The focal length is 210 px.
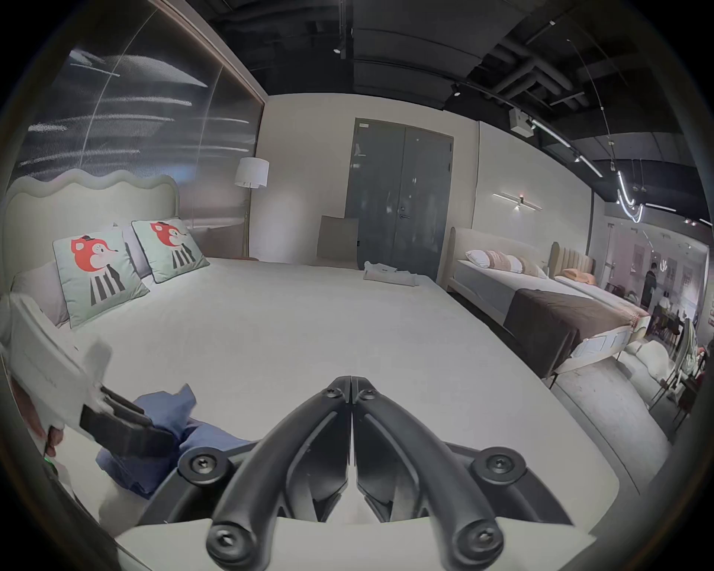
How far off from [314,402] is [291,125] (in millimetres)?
3362

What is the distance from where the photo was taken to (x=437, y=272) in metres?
3.054

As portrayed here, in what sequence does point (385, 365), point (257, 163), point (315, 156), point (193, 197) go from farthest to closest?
point (315, 156) → point (257, 163) → point (193, 197) → point (385, 365)

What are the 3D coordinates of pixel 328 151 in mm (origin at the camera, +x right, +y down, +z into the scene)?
(-387, -1829, 2482)

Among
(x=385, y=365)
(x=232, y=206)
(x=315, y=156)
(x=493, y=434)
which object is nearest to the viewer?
(x=493, y=434)

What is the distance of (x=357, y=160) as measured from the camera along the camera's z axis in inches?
100.02

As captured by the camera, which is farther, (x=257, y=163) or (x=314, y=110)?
(x=314, y=110)

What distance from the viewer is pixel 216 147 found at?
1598mm

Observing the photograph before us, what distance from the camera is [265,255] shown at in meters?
2.805

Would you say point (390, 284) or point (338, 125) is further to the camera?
point (338, 125)

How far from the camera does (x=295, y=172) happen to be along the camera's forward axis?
253.5cm

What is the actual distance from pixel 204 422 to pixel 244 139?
307.6cm

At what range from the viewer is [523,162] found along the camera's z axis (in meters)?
2.451

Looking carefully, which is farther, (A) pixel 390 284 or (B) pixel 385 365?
(A) pixel 390 284

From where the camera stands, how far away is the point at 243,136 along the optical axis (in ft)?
6.662

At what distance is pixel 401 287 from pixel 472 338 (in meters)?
0.505

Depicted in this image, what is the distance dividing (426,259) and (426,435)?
312.9 centimetres

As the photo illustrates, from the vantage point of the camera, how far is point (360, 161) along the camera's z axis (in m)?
2.548

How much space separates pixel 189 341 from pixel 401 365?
539 millimetres

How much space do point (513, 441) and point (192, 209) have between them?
7.948 feet

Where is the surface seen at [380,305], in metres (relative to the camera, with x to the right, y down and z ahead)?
(0.092, 0.072, 0.820)

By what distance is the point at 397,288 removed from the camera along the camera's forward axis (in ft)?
3.482

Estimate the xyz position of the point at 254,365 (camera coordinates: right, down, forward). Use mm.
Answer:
(-220, 169, 401)
